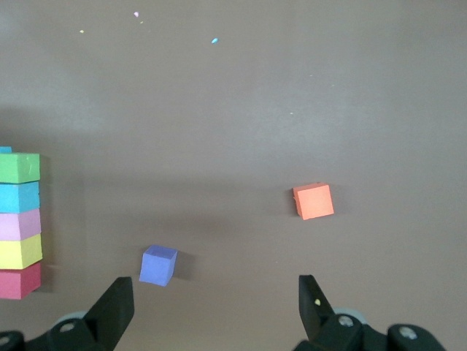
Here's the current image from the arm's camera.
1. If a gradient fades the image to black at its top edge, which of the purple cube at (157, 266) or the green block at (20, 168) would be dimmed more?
the green block
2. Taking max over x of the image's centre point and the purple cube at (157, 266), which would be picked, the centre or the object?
the centre
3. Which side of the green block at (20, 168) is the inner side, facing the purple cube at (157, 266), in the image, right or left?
right
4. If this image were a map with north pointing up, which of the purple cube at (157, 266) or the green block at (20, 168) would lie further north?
the green block
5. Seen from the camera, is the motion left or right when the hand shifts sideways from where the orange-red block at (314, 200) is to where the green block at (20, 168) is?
left
